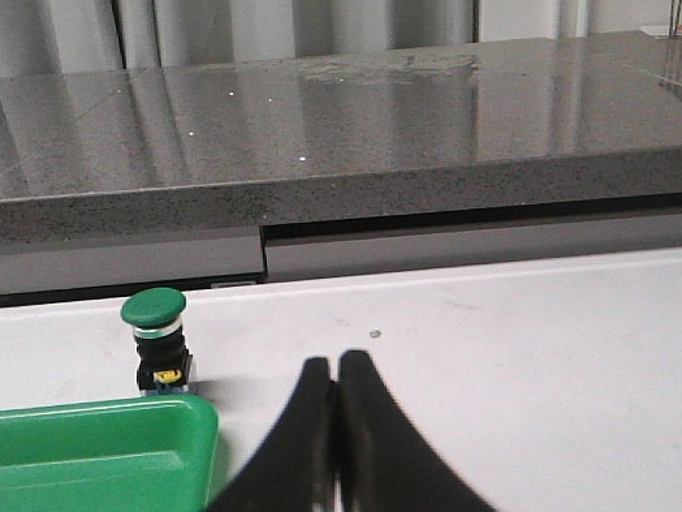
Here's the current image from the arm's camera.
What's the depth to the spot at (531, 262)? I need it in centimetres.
57.2 centimetres
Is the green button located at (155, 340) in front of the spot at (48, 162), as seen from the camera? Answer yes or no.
yes
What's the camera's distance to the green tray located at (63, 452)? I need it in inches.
15.0 inches
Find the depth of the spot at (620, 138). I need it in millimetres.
559 millimetres
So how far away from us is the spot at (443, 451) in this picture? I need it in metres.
0.375 metres
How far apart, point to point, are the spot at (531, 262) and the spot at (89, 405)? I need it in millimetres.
378 millimetres
